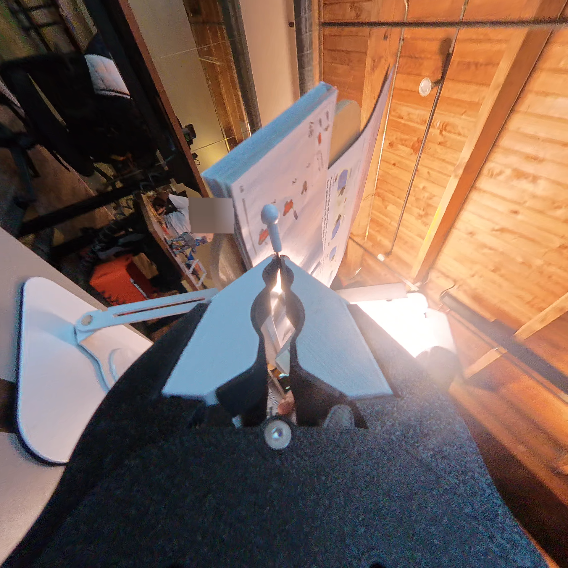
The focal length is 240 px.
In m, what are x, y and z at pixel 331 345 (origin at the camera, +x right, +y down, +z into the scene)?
(0.016, 0.020, 0.079)

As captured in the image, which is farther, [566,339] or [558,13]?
[566,339]

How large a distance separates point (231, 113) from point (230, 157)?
4921 millimetres

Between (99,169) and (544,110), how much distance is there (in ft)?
13.806

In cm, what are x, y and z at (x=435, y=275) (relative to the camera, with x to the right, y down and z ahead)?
(205.7, -11.0, 323.4)

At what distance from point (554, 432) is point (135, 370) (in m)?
4.528

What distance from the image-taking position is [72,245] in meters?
1.550

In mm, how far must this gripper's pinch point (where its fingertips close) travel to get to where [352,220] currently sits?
318

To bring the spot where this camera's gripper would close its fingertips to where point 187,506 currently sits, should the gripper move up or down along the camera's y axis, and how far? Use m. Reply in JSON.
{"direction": "down", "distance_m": 0.054}

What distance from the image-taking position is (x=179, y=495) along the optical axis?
0.142 feet

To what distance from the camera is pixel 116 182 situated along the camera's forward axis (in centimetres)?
270.6

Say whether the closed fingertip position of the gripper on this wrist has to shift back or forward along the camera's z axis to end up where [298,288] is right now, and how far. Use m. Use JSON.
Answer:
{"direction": "back", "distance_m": 0.047}

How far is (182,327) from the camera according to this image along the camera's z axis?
84 millimetres

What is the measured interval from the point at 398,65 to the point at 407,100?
0.346 m

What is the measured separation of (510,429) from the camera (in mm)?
3226

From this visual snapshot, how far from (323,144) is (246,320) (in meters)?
0.177

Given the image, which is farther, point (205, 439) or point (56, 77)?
point (56, 77)

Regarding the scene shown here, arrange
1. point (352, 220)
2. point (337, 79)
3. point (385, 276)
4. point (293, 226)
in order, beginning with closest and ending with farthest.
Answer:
point (293, 226), point (352, 220), point (337, 79), point (385, 276)

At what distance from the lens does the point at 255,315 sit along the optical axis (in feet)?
0.306

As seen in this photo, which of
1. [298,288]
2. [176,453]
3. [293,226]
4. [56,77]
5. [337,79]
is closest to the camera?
[176,453]

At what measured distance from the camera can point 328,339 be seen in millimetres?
81

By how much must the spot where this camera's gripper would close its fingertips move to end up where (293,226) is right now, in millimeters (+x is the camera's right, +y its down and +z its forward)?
(9, -38, 63)

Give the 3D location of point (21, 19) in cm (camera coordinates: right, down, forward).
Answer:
(-329.8, -332.8, 299.7)

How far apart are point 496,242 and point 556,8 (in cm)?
165.6

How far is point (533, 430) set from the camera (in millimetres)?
2975

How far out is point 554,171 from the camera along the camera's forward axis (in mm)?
1836

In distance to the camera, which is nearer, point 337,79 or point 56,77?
point 56,77
